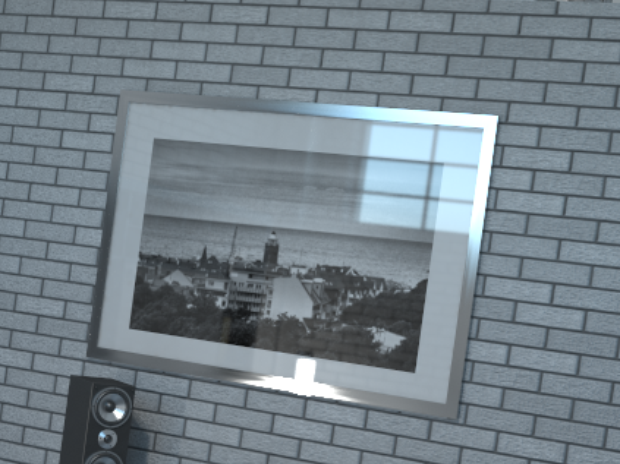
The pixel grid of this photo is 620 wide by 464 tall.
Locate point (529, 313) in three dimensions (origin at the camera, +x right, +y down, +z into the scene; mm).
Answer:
(715, 266, 4193)

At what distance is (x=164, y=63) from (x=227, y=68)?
0.27 m

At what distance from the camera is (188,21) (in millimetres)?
4885

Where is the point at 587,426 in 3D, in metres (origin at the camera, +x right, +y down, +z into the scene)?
(0.88, 0.62, 4.07)

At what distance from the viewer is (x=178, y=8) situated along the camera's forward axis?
4.91 metres

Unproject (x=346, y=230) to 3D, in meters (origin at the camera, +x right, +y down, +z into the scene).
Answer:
(0.13, 0.00, 4.49)

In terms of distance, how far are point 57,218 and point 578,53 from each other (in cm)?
208

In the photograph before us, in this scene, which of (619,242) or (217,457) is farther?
(217,457)

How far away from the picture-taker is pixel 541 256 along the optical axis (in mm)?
4194

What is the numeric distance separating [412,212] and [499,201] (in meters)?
0.30

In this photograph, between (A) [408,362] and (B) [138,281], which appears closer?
(A) [408,362]

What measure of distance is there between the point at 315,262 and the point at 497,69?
2.96 feet

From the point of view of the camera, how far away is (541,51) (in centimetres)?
427

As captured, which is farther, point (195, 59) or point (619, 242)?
point (195, 59)

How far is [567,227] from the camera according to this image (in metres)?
4.17

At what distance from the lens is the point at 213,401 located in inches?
184

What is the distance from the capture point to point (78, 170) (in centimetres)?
503

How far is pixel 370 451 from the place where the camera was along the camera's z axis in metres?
4.38

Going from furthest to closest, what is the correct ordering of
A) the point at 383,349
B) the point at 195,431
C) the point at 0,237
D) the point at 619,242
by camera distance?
the point at 0,237
the point at 195,431
the point at 383,349
the point at 619,242

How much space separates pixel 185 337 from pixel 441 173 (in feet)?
3.70

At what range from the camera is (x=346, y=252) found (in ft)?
14.7

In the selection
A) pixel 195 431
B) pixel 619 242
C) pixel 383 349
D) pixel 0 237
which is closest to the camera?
pixel 619 242

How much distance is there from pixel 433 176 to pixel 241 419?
111 centimetres
